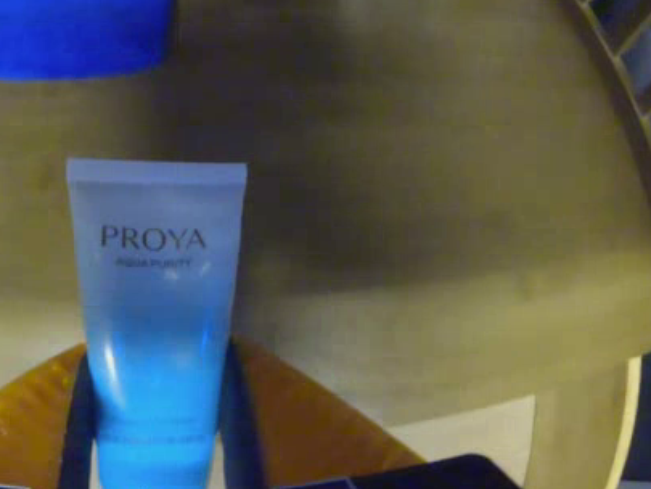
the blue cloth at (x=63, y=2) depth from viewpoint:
21 centimeters
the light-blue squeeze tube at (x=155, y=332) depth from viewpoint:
12 centimeters
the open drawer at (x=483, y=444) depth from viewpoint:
34 centimeters
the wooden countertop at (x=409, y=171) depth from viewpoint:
24 centimeters
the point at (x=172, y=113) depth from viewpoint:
23 centimeters
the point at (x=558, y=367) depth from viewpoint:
23 centimeters
